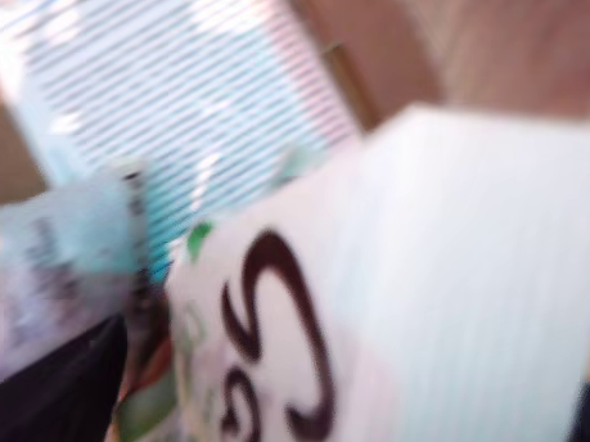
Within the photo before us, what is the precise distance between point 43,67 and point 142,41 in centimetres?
2.8

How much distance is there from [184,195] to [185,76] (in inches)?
1.35

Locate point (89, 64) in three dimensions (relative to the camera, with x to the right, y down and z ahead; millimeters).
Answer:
(-58, -44, 160)

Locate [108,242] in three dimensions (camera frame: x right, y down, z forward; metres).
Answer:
(-0.044, 0.005, 0.135)

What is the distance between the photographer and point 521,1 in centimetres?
17.8

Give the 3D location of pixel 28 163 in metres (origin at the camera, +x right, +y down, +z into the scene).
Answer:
(-0.075, -0.016, 0.159)

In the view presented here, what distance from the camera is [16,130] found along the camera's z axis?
15.8 cm

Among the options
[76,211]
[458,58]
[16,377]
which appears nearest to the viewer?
[16,377]

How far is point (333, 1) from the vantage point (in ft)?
0.56

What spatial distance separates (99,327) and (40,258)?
20mm

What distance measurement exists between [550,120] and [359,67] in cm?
6.0

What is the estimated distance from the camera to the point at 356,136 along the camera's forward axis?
0.560 feet

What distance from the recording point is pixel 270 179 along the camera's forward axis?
0.550 ft

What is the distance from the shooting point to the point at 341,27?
17.1cm

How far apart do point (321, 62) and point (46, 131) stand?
0.265ft

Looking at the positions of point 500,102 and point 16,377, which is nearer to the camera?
point 16,377

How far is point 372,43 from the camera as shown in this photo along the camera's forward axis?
17.2 cm

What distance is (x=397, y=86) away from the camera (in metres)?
0.17

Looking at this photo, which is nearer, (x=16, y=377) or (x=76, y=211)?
(x=16, y=377)

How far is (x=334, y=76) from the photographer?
17.0cm

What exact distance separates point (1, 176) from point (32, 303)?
56 mm

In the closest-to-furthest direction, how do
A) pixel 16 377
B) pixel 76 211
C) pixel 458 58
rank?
1. pixel 16 377
2. pixel 76 211
3. pixel 458 58

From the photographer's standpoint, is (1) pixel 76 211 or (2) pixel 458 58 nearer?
(1) pixel 76 211
